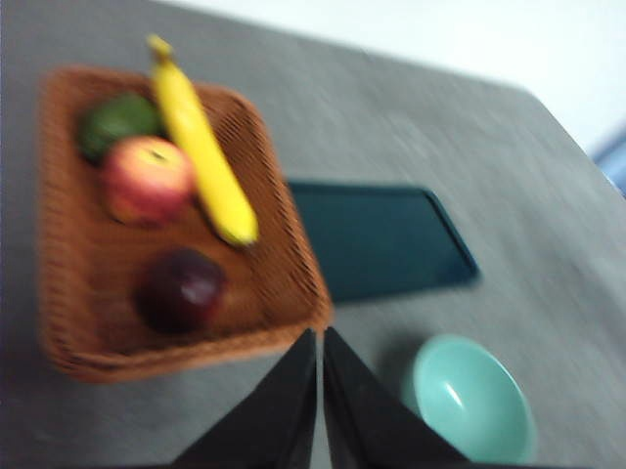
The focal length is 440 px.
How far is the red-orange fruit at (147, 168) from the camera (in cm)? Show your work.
Actual size ≈ 6.9 cm
Edge pixels: (147, 137), (147, 222)
Apparent size = 222 - 137 = 85 px
Depth = focal length × actual size / apparent size = 440 × 6.9 / 85 = 35.7 cm
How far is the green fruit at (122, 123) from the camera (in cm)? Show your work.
Actual size ≈ 7.2 cm
Edge pixels: (78, 142), (155, 109)
Apparent size = √((155 - 78)² + (142 - 109)²) = 84 px
Depth = focal length × actual size / apparent size = 440 × 7.2 / 84 = 37.7 cm
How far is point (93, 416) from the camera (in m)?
0.296
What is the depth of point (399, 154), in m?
0.666
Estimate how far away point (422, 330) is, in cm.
47.5
